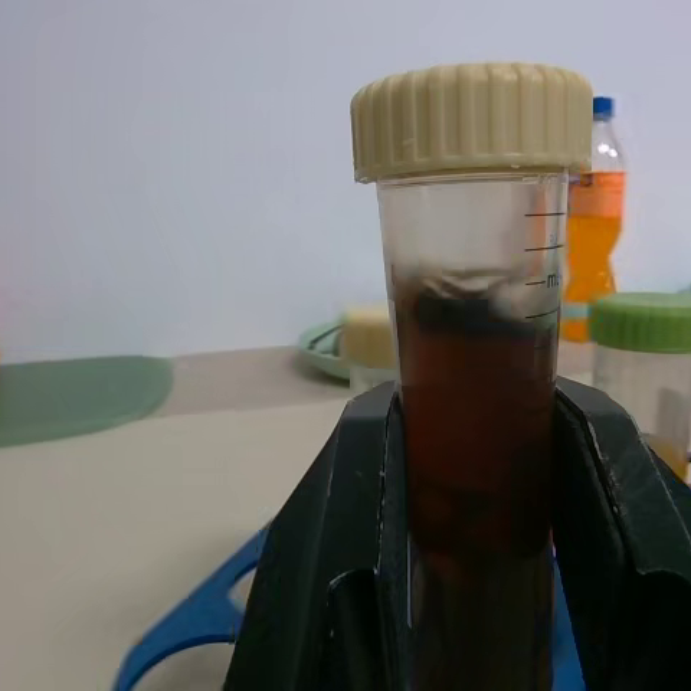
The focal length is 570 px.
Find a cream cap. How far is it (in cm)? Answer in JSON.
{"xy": [442, 118], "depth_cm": 6.7}
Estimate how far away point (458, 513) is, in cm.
8.1
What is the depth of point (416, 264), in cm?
7.6
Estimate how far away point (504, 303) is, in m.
0.074
